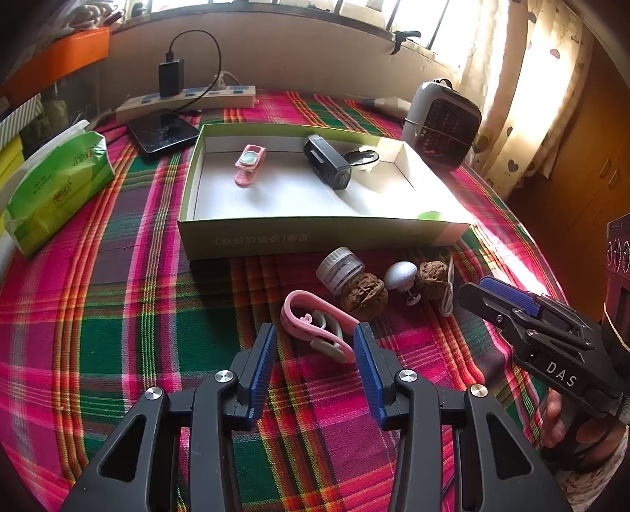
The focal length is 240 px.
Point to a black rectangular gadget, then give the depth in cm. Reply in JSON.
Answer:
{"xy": [327, 166], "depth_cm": 21.3}

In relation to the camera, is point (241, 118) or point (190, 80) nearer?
point (241, 118)

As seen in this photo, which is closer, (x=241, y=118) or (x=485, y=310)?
(x=485, y=310)

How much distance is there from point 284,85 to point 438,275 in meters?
0.535

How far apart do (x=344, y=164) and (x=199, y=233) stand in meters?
0.144

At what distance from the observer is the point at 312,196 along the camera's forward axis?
0.212 meters

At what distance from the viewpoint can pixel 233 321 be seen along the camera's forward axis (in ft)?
0.437

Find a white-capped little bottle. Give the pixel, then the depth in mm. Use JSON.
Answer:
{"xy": [339, 266], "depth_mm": 143}

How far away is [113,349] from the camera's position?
0.333ft

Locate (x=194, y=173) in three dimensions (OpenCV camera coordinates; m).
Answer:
(-0.096, -0.075, 0.166)

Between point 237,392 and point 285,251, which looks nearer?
point 237,392

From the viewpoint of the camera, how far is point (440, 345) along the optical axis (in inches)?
6.00

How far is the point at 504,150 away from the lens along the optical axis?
2.026 ft

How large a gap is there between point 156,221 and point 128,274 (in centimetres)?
5.0

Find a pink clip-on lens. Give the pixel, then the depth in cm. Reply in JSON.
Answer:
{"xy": [250, 164], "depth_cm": 18.6}

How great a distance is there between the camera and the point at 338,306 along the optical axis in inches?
6.06

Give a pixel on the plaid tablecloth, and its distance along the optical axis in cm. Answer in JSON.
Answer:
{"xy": [118, 315], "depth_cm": 11.4}

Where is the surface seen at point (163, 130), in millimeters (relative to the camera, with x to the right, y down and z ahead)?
(-193, -176, 230)

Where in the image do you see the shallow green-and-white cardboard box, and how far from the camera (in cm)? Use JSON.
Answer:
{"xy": [315, 232], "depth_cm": 15.6}

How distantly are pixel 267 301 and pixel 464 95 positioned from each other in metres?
0.660

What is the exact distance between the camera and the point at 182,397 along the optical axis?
0.224ft

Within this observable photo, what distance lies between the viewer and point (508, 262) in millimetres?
240
